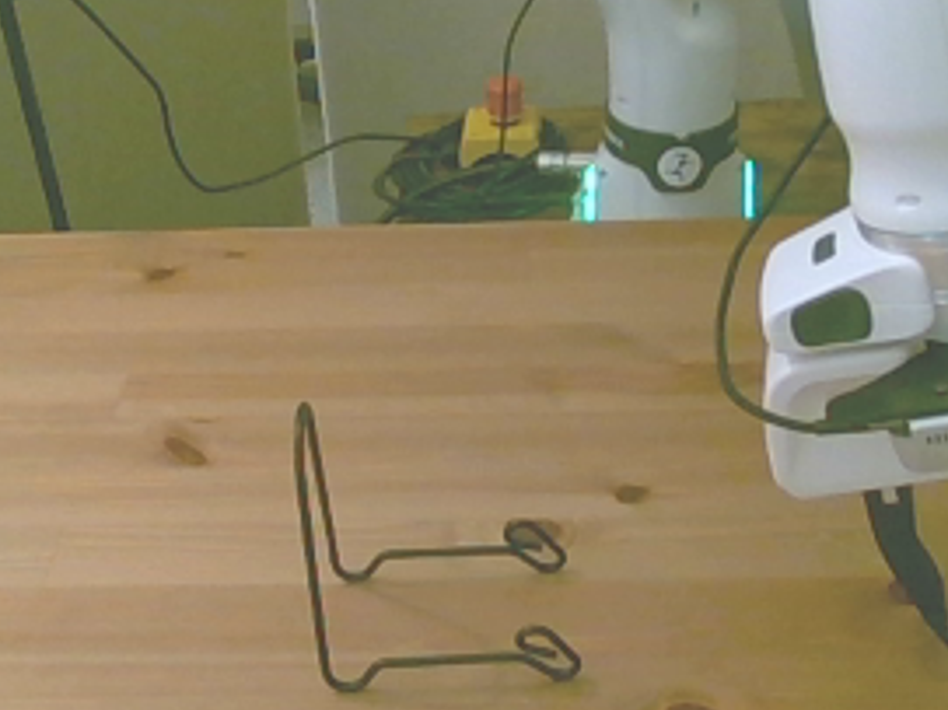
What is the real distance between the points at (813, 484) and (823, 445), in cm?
2.0
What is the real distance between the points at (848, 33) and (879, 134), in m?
0.039
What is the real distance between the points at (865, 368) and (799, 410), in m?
0.034
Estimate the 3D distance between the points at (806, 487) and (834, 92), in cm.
17.8
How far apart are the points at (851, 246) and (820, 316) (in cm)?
3.3
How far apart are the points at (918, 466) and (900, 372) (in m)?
0.044
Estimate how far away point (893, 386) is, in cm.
55.6
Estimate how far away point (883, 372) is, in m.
0.551
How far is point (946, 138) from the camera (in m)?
0.475
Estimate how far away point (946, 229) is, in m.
0.490
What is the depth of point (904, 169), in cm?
49.1
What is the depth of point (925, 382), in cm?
55.2
